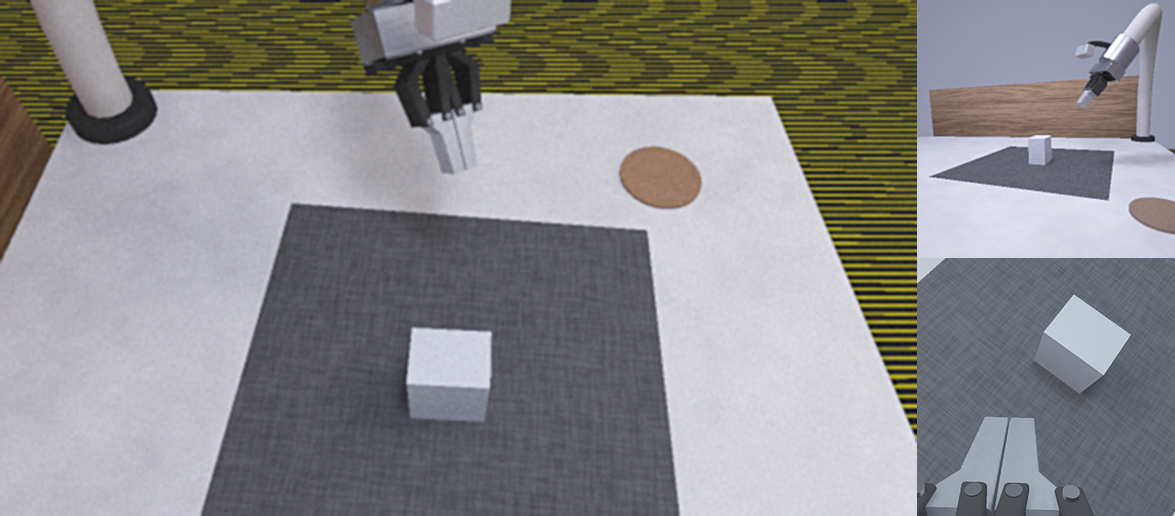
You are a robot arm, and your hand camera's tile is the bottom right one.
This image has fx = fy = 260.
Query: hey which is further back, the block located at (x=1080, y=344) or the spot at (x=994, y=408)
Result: The spot at (x=994, y=408).
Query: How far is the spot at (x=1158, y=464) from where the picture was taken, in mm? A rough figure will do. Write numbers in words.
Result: Two hundred seventy-nine millimetres.
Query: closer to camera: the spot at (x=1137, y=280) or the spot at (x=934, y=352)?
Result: The spot at (x=934, y=352).
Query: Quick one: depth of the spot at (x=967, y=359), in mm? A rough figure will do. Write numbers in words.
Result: Two hundred seventy-three millimetres.
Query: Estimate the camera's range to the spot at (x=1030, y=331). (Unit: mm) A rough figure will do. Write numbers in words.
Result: Two hundred ninety-two millimetres.
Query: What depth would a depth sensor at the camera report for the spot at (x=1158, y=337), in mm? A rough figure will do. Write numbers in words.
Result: Three hundred seventeen millimetres.
